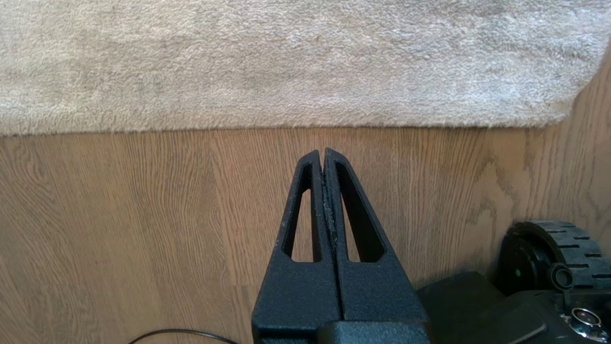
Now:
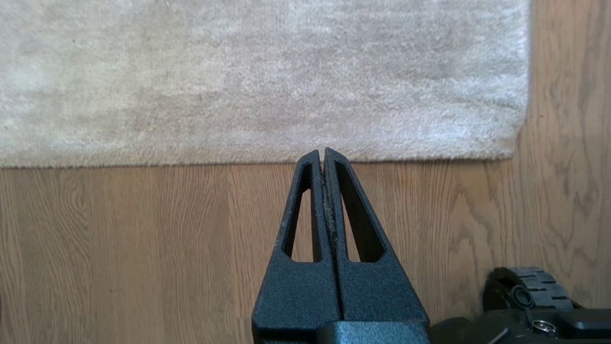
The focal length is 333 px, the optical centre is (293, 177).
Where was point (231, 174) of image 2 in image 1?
[215, 141]
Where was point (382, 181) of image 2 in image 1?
[398, 148]
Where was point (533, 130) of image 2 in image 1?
[599, 84]
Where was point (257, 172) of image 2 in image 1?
[246, 139]
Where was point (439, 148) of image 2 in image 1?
[475, 114]
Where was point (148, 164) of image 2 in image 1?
[111, 131]
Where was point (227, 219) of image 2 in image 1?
[214, 191]
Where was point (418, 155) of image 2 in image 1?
[448, 122]
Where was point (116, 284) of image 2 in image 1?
[100, 256]
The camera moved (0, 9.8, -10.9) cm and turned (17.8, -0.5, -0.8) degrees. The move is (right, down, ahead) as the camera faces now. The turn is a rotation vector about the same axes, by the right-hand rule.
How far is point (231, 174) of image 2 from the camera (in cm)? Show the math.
Match in image 1: (215, 141)
Lens distortion: small
With the camera's turn undone = (215, 141) rotated by (-17.8, 0.5, 0.8) degrees = (217, 244)
Shift in y = 244 - 174 = 70 px
Pixels from centre = 244 - 177 = 67 px
Depth = (focal length * move down - pixels from centre * move ahead) / shift = (333 * 9.8 - 67 * (-10.9)) / 70 = (3263.4 - (-730.3)) / 70 = 3993.7 / 70 = 57.1 cm
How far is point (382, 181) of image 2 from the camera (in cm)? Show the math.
Match in image 1: (398, 148)
Lens distortion: small
With the camera's turn undone = (398, 148) rotated by (-17.8, 0.5, 0.8) degrees = (403, 254)
Shift in y = 254 - 181 = 73 px
Pixels from centre = 254 - 177 = 77 px
Depth = (focal length * move down - pixels from centre * move ahead) / shift = (333 * 9.8 - 77 * (-10.9)) / 73 = (3263.4 - (-839.3)) / 73 = 4102.7 / 73 = 56.2 cm
